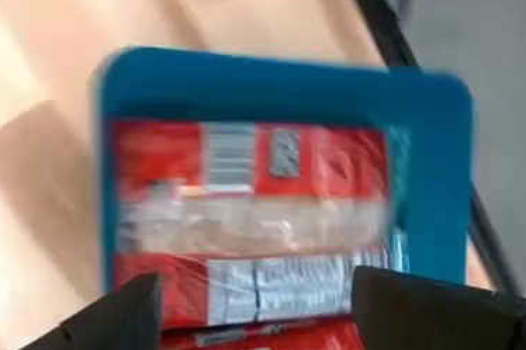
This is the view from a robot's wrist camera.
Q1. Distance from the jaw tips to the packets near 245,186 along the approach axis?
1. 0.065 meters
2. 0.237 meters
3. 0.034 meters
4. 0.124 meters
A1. 4.

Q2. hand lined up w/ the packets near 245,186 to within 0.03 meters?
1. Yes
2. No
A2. 1.

